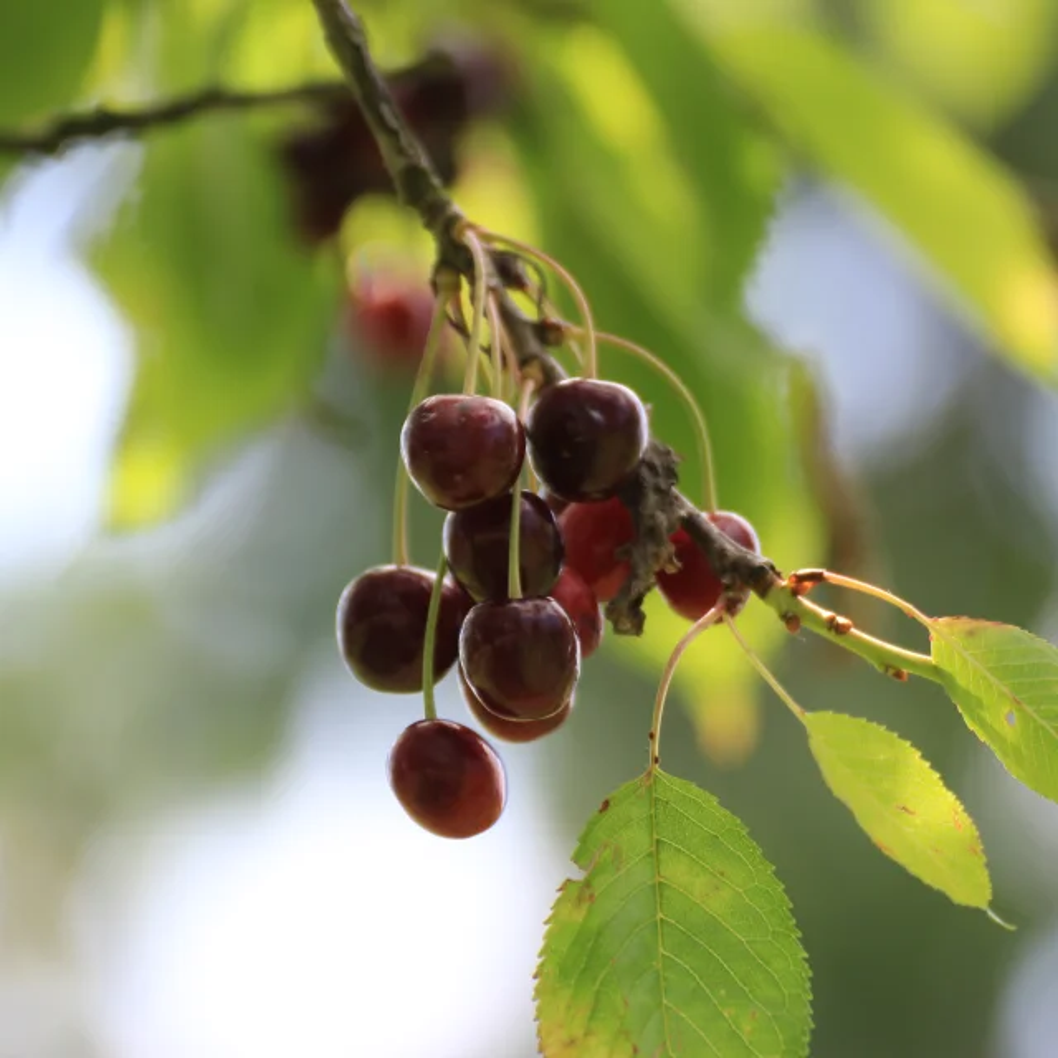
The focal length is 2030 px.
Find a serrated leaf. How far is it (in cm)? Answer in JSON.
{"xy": [901, 804], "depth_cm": 26.3}
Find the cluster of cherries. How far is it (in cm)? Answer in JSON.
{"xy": [503, 600], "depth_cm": 26.4}
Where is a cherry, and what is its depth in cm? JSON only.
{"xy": [397, 627], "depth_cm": 28.9}
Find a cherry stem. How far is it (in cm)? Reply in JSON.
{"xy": [414, 402], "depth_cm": 28.9}
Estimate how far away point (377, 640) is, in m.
0.289
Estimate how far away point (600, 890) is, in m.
0.267
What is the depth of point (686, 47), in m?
0.403
